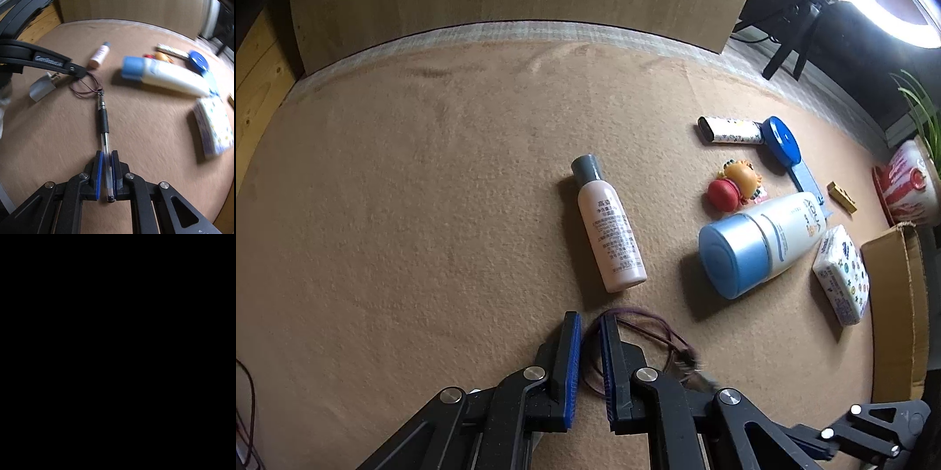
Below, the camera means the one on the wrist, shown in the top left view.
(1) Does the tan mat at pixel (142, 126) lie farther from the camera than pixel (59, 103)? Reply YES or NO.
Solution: NO.
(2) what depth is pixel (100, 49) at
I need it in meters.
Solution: Pixel (100, 49) sits about 0.178 m away.
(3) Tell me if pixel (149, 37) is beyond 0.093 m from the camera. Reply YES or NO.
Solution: YES.
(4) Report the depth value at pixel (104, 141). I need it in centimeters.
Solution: Roughly 12.6 cm.
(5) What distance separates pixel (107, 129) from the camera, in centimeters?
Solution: Roughly 13.0 cm from the viewpoint.
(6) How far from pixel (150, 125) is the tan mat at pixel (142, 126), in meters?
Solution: Around 0.010 m, point to point.
